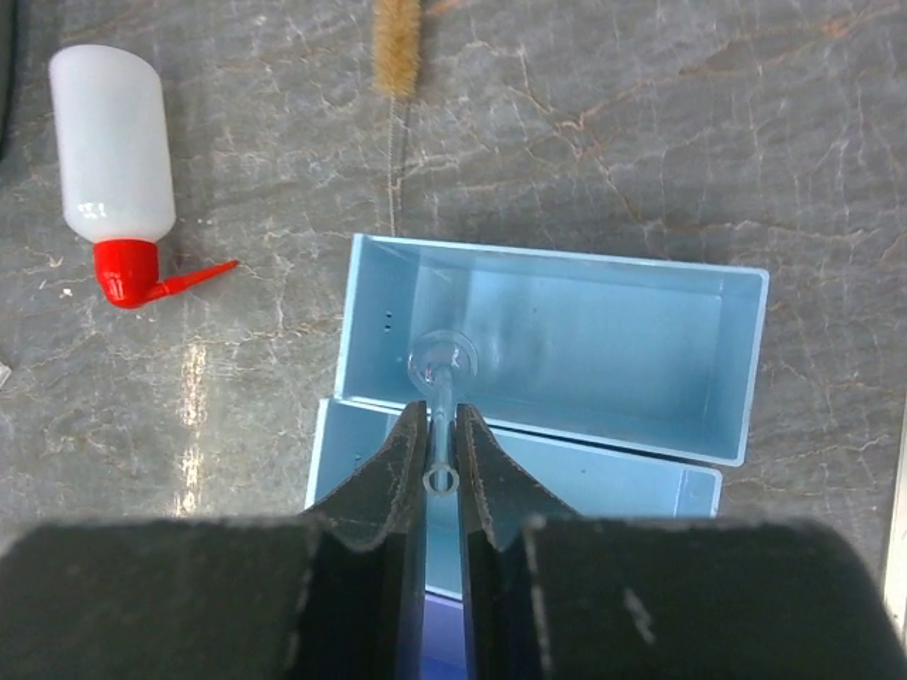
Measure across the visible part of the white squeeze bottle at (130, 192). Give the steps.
True size: about 14.9 cm
Endpoints: (69, 48), (174, 293)
Size in pixels = sqrt((174 - 69)^2 + (293 - 48)^2) = 267 px
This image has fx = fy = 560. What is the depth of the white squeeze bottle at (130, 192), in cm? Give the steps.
Distance = focal length * true size / size in pixels = 560 * 14.9 / 267 = 31.3 cm
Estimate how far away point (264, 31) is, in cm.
34.6
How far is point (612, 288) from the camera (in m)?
0.282
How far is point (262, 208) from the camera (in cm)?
34.3
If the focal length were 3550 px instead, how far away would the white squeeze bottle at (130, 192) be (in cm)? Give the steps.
Distance = focal length * true size / size in pixels = 3550 * 14.9 / 267 = 198.1 cm
